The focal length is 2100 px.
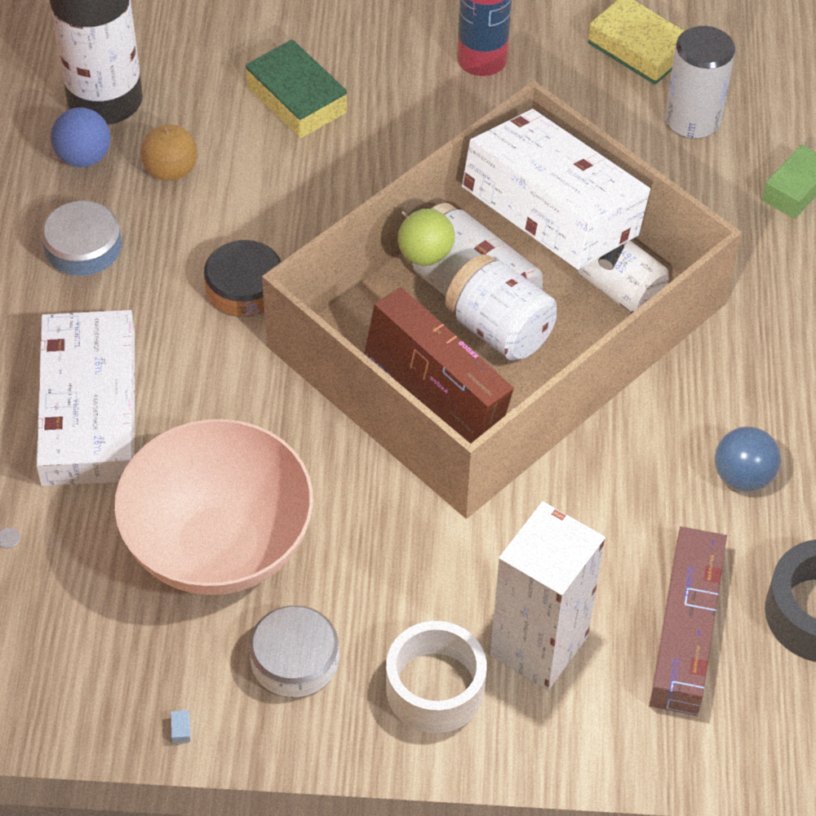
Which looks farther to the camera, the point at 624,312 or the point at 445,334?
the point at 624,312

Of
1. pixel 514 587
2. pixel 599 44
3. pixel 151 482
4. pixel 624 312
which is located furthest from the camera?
pixel 599 44

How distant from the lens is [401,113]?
2432mm

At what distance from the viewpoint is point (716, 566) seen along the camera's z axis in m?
2.037

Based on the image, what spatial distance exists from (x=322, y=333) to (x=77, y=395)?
26.4 centimetres

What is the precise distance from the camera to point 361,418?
2158 mm

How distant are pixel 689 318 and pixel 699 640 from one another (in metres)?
0.392

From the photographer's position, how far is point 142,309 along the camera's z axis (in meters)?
2.261

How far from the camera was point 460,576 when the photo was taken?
207.3 cm

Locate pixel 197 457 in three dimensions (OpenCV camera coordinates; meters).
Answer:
(-0.212, 0.050, 2.105)

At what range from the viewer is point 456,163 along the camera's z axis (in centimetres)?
227.3

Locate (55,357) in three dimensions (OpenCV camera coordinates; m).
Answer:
(-0.366, -0.052, 2.174)

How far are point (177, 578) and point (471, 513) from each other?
1.037 ft

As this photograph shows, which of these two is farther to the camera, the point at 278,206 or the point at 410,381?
the point at 278,206

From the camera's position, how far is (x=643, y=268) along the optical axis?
7.281ft

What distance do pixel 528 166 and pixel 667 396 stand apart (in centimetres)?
28.2

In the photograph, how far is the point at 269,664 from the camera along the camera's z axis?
197.5cm

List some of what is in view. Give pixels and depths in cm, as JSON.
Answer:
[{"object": "ball", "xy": [747, 459], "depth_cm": 208.5}, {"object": "bowl", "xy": [214, 506], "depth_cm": 211.2}]
